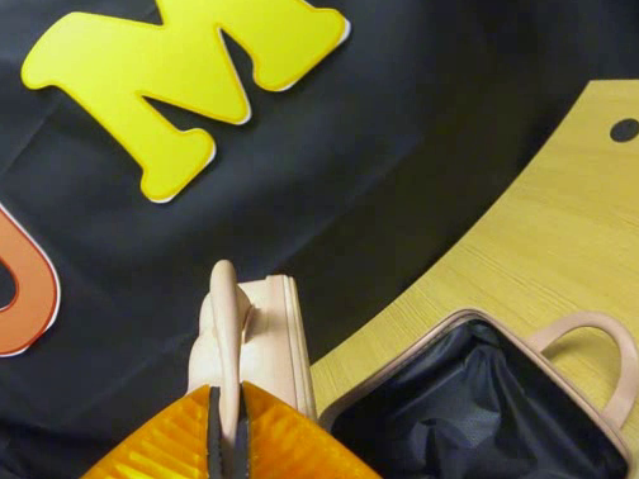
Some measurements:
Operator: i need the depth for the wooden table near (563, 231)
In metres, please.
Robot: approx. 0.448 m
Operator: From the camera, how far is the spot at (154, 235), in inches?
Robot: approx. 17.9 in
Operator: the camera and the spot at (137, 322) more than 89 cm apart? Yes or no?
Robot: no
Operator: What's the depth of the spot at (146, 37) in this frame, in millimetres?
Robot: approx. 381 mm
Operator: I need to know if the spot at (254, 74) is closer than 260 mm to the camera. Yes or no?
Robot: no
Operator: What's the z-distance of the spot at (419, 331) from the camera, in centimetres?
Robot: approx. 49.7 cm
